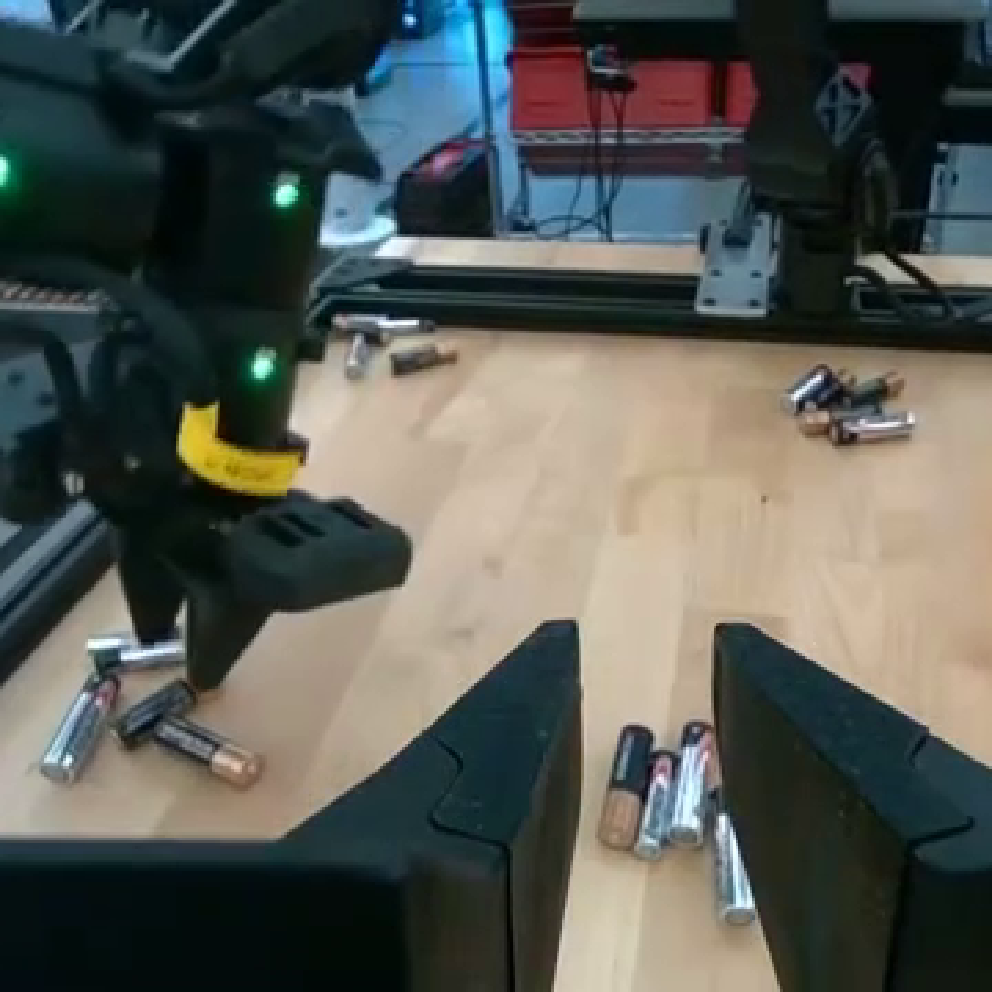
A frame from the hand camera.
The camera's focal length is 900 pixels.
From the wrist camera's view, toward which side should the silvery cylindrical battery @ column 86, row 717 be moved to get in line with the gripper?
Options: right | left
=> right
Should the gripper move up or down in the image if it needs to get away from the silvery cylindrical battery?
Options: up | down
=> up
If we drive the gripper forward 30cm, do the fingertips go past the point where they'd be even with the silvery cylindrical battery?
Options: Yes | No
=> Yes
